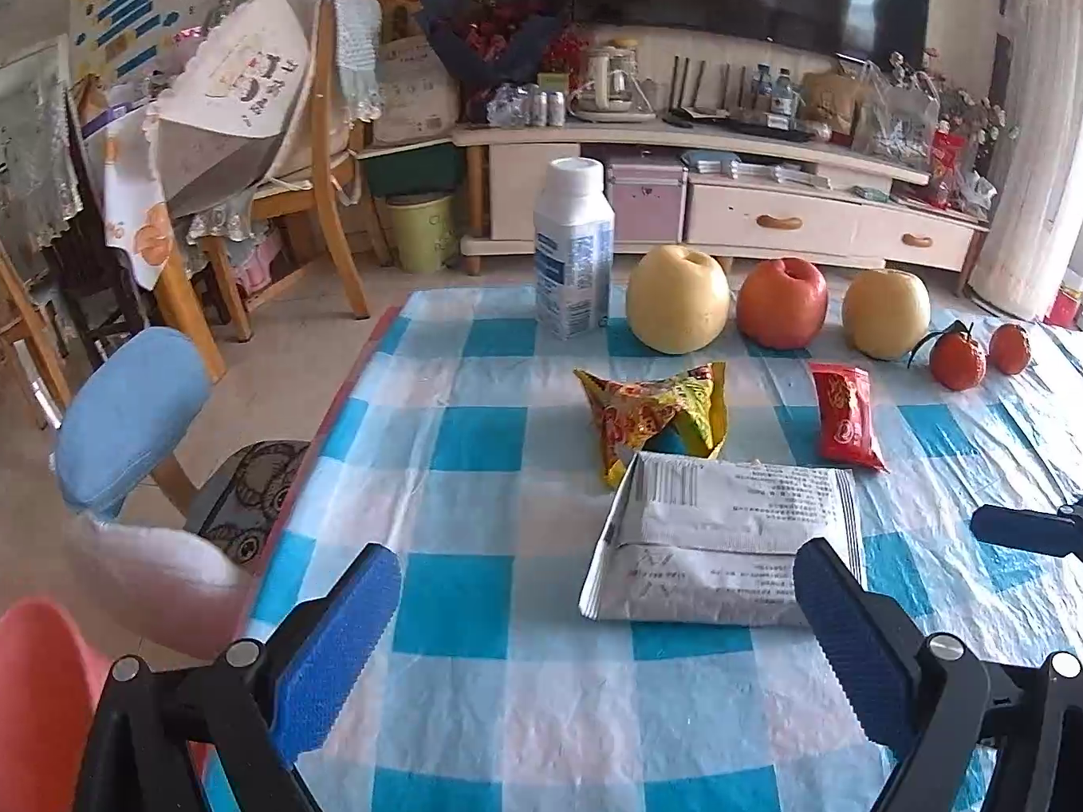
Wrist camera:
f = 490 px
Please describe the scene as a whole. The scene is a domestic room with a table covered by a checked cloth, on which fruit, packets and a bottle are placed. Behind it stands a low, light-coloured cabinet with various household items on top, and wooden chairs are visible to the left. Dark gripper jaws with blue pads extend into the foreground.
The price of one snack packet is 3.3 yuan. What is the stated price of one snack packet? 3.3 yuan
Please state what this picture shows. The picture shows a checked tablecloth on a table holding fruit, a bottle and several packets, with the jaws of a gripper in the foreground.
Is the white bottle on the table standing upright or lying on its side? The white bottle is standing upright.
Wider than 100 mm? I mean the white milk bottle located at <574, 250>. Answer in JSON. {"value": false}
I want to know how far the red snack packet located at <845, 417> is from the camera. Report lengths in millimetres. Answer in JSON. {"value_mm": 285}
